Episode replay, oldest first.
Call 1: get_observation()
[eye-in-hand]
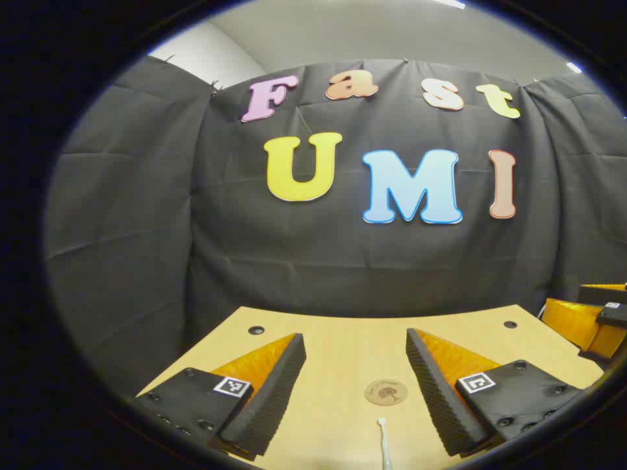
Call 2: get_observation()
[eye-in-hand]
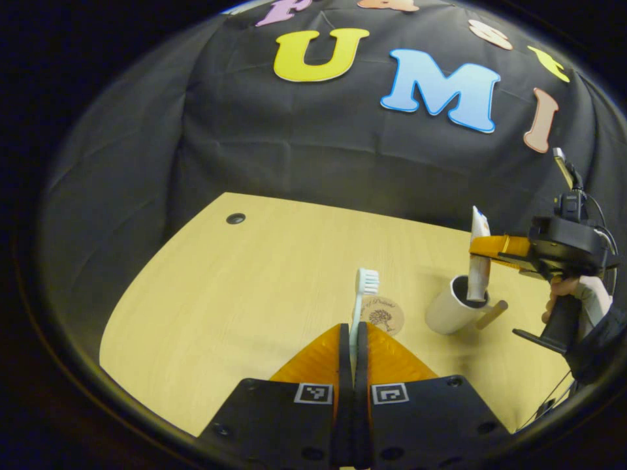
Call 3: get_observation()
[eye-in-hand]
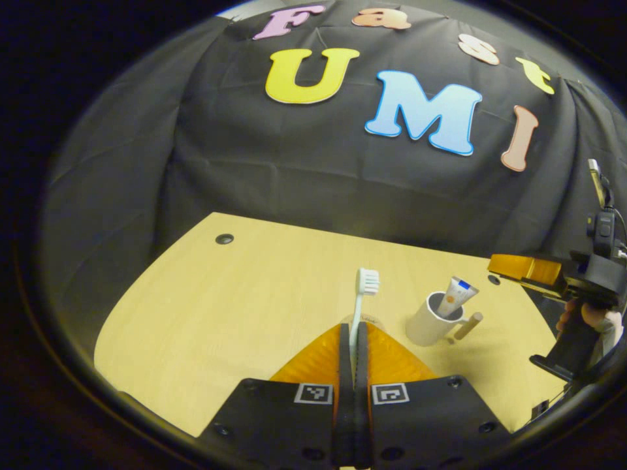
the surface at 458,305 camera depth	258mm
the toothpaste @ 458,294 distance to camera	249mm
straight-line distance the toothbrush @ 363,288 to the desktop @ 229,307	347mm
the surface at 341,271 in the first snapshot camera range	835mm
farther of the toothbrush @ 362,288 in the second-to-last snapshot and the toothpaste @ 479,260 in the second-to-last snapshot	The toothpaste
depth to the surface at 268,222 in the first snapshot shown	898mm
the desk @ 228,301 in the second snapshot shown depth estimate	378mm
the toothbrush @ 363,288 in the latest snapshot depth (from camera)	157mm
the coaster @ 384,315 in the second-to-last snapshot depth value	349mm
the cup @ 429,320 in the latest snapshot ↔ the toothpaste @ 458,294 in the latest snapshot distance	83mm
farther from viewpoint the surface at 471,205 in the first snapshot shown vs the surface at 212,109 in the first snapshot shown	The surface at 212,109 in the first snapshot shown
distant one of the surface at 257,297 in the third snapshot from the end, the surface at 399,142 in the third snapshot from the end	The surface at 257,297 in the third snapshot from the end
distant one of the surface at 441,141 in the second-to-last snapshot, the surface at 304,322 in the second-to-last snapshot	The surface at 441,141 in the second-to-last snapshot
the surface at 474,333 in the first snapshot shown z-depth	448mm
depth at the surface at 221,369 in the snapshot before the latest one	254mm
